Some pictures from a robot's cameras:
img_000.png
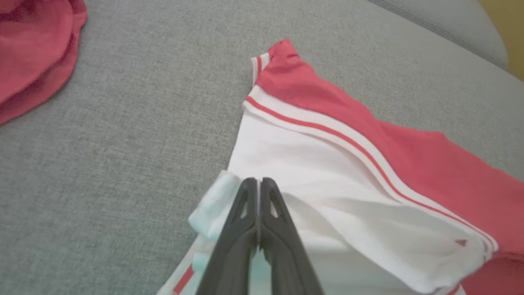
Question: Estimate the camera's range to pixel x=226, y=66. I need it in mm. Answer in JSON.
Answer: {"value_mm": 179}

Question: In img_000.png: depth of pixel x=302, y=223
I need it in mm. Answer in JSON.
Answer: {"value_mm": 120}

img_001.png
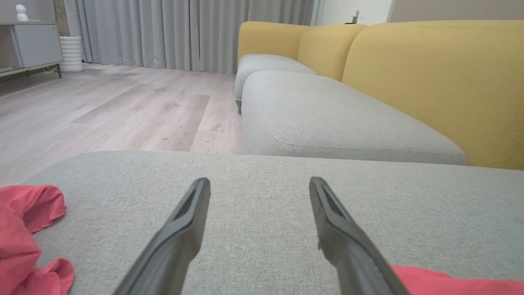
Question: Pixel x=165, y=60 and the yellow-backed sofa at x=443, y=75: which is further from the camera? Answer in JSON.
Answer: {"value": "pixel x=165, y=60"}

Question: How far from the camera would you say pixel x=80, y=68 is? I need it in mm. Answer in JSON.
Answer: {"value_mm": 2773}

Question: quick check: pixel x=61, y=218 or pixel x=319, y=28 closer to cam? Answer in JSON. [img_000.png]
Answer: {"value": "pixel x=61, y=218"}

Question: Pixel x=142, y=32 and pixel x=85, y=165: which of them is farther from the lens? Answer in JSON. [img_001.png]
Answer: {"value": "pixel x=142, y=32"}

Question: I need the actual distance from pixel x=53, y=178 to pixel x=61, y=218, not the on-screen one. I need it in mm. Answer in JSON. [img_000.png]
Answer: {"value_mm": 20}

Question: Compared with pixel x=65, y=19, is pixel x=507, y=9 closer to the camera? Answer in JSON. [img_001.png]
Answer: {"value": true}

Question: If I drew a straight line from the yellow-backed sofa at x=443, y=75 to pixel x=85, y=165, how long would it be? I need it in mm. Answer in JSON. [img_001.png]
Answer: {"value_mm": 1006}

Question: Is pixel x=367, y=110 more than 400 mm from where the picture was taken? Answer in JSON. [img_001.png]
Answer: {"value": true}

